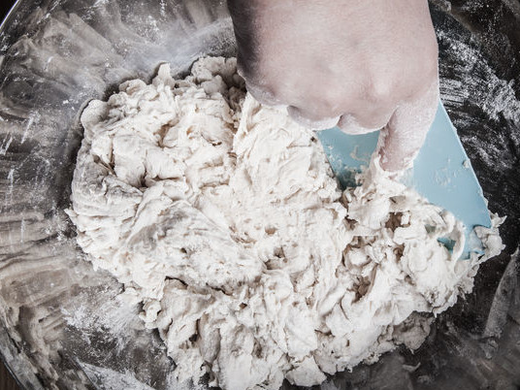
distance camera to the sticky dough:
14.9 inches
